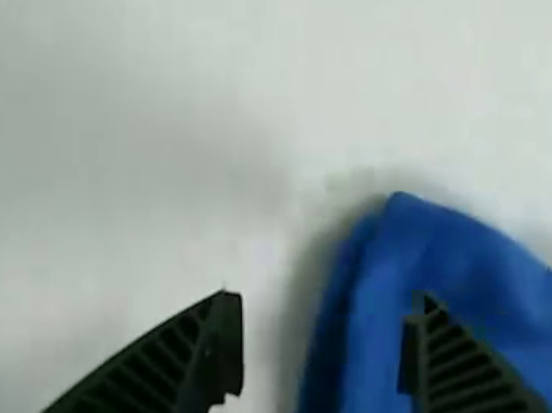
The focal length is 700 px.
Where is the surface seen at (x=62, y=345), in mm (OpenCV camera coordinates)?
(-46, 30, 150)

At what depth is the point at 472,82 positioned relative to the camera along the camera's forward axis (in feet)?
0.456

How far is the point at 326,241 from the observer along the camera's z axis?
0.145 meters

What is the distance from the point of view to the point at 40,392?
0.153 m

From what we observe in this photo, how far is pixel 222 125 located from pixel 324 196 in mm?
25

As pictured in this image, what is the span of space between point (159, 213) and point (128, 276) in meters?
0.015

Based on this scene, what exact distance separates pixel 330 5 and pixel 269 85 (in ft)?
0.063

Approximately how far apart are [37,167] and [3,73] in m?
0.019

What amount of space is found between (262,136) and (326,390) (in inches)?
2.32

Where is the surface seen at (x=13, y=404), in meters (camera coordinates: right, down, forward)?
(-0.058, 0.044, 0.154)

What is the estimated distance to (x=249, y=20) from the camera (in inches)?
5.30

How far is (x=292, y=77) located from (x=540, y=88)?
0.160 feet

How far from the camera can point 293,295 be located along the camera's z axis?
0.487 feet

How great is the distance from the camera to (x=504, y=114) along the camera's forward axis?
0.141m

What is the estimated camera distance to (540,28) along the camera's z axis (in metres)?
0.136

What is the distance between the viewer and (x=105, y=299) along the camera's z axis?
0.148m

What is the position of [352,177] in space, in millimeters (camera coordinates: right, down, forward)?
(15, -6, 143)

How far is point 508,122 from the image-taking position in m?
0.141
